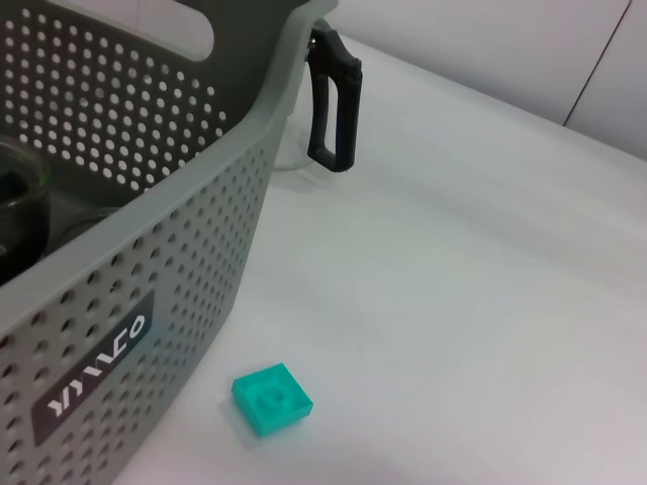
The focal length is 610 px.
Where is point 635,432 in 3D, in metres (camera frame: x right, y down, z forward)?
(0.198, 0.117, 0.387)

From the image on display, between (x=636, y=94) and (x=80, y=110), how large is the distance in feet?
2.29

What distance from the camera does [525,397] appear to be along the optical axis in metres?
0.39

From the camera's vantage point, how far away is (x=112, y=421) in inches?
8.96

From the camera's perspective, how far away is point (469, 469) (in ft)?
1.09

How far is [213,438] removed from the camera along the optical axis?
305 millimetres

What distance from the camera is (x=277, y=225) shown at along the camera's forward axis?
46.5 cm

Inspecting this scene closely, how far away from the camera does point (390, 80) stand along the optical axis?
78.8cm

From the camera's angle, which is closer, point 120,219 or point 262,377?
point 120,219

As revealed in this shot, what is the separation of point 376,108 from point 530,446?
0.44m

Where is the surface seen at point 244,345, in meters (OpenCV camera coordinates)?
(-0.042, 0.058, 0.359)

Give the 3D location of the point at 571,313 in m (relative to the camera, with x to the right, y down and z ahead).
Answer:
(0.194, 0.052, 0.474)

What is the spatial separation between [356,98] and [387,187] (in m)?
0.10

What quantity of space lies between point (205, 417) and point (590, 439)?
0.23 m

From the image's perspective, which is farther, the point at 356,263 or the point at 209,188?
the point at 356,263

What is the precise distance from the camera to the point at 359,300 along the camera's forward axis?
0.42m

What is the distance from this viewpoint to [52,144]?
0.39 meters

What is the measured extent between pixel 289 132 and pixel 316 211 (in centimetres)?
12.2

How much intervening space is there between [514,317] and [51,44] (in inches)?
13.93

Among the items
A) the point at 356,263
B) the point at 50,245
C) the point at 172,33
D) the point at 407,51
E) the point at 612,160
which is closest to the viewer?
the point at 50,245

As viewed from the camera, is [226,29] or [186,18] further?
[186,18]

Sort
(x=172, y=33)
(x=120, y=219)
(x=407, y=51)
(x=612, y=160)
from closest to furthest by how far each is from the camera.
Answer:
(x=120, y=219) → (x=172, y=33) → (x=612, y=160) → (x=407, y=51)

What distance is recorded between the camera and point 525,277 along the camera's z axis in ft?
1.64
